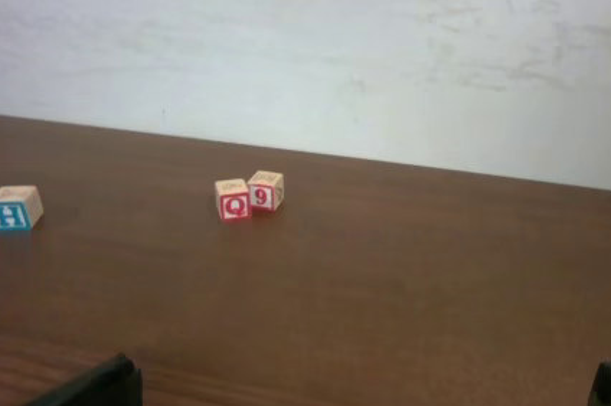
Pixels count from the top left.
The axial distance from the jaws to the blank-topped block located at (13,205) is 30 cm.
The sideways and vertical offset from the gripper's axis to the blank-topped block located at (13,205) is 31 cm left and 9 cm down.
